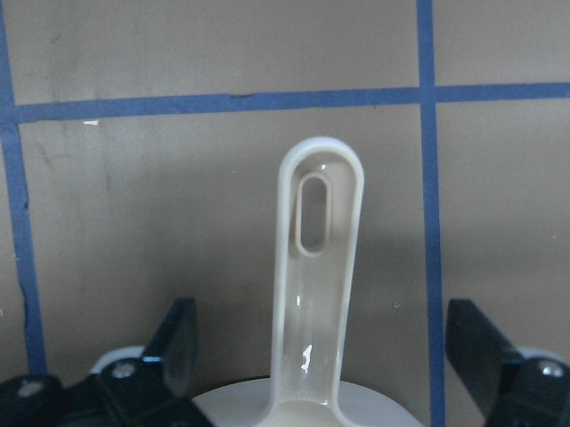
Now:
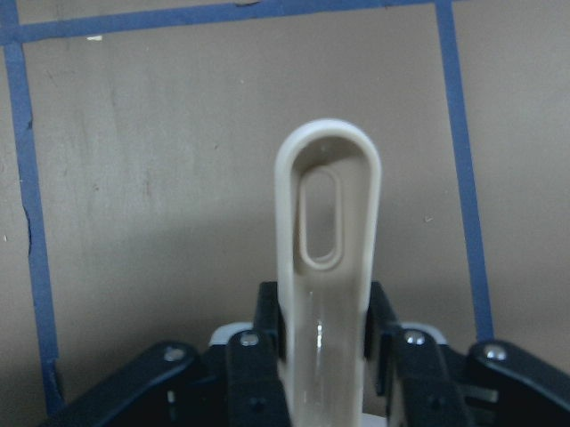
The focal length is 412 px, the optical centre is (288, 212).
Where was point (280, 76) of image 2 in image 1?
[271, 167]
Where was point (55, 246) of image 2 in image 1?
[52, 323]
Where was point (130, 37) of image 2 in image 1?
[126, 123]
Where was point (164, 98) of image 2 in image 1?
[159, 185]
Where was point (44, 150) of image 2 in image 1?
[40, 231]
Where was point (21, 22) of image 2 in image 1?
[17, 102]
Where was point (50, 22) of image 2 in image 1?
[46, 104]
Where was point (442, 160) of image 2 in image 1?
[416, 253]
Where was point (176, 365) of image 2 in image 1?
on the gripper
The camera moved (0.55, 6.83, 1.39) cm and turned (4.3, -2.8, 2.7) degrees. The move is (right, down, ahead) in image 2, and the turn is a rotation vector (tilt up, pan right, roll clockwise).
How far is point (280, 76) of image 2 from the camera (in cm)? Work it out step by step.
Same point in image 1: (271, 167)
Lens distortion: small
With the camera's turn undone = (271, 167) rotated by (-4.3, 2.8, -2.7) degrees = (290, 198)
Shift in y = 198 - 76 = 122 px
Pixels from centre = 198 - 212 = -14 px
Depth = (focal length * move down - pixels from centre * move ahead) / shift = (412 * 6.83 - (-14) * 1.39) / 122 = (2813.96 - (-19.46)) / 122 = 2833.42 / 122 = 23.2 cm
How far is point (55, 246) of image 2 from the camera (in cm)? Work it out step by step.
Same point in image 1: (52, 323)
Lens distortion: small
With the camera's turn undone = (52, 323) rotated by (-4.3, 2.8, -2.7) degrees = (79, 364)
Shift in y = 364 - 246 = 118 px
Pixels from centre = 364 - 212 = 152 px
Depth = (focal length * move down - pixels from centre * move ahead) / shift = (412 * 6.83 - 152 * 1.39) / 118 = (2813.96 - 211.28) / 118 = 2602.68 / 118 = 22.1 cm
